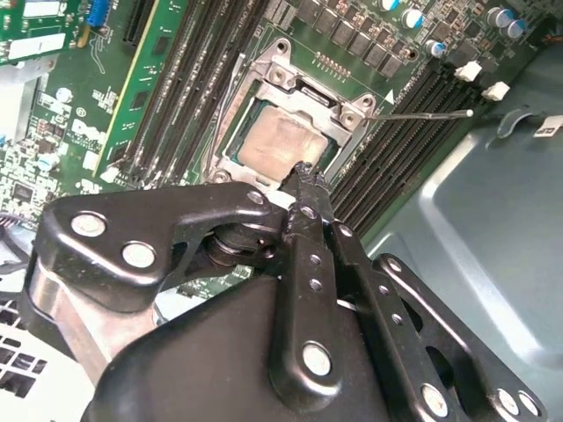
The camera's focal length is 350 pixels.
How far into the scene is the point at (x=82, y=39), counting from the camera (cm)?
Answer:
17 cm
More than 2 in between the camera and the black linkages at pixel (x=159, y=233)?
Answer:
yes
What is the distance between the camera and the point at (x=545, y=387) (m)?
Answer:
0.12 m
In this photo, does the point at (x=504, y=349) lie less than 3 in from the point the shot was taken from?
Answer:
no
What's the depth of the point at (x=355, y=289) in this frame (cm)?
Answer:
10 cm
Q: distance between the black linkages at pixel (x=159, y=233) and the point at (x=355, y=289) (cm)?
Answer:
5 cm
